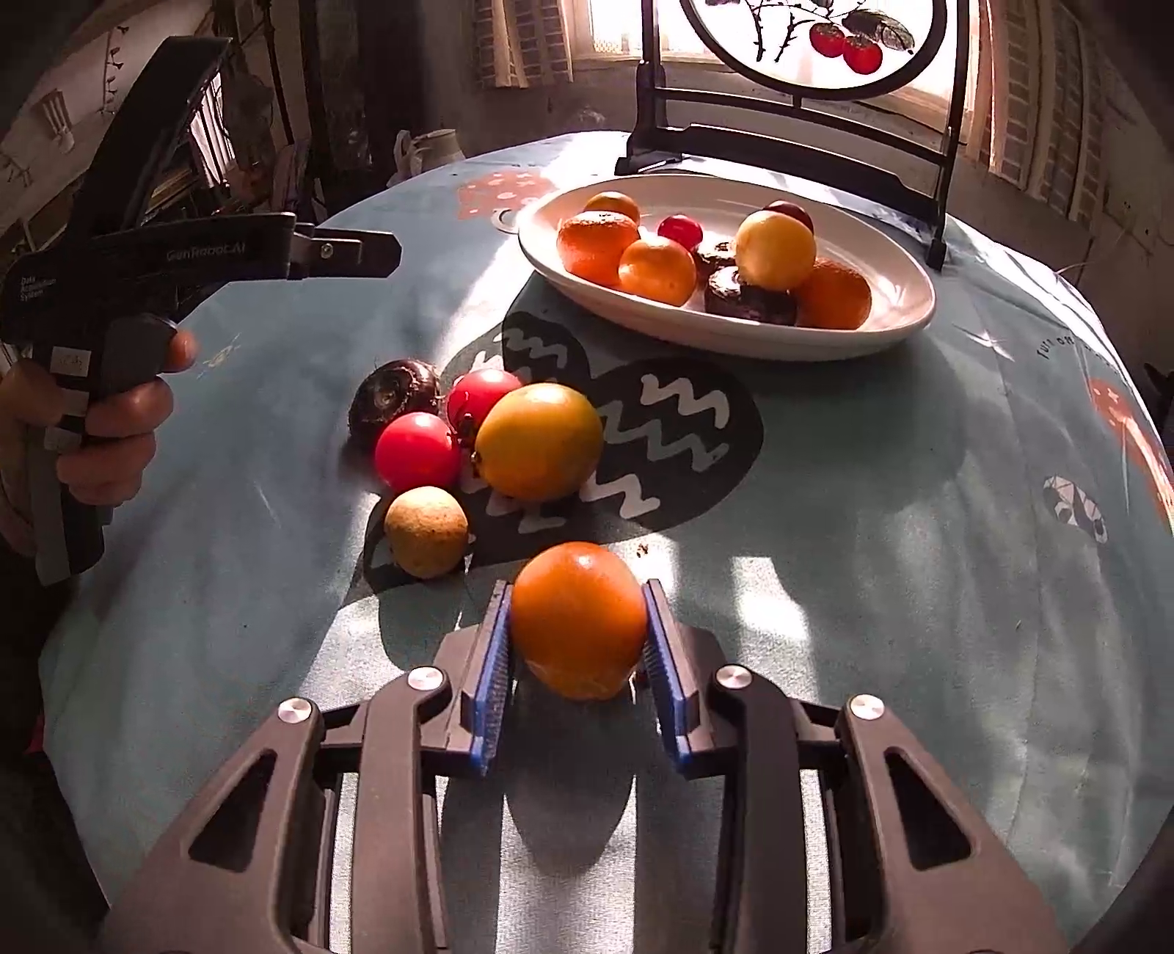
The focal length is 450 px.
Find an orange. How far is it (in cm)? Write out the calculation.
Pixel: (577, 604)
Edge pixels: (509, 621), (646, 621)
Span in pixels = 646 - 509 = 137 px
Physical span ≈ 3.3 cm
Depth = focal length * physical span / span in pixels = 450 * 3.3 / 137 = 10.8 cm
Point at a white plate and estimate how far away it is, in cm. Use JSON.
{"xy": [719, 203], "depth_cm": 30.4}
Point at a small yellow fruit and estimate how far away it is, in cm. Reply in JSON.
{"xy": [425, 525], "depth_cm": 12.7}
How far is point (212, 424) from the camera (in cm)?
20.2
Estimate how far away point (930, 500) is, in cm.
13.8
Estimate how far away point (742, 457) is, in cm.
15.9
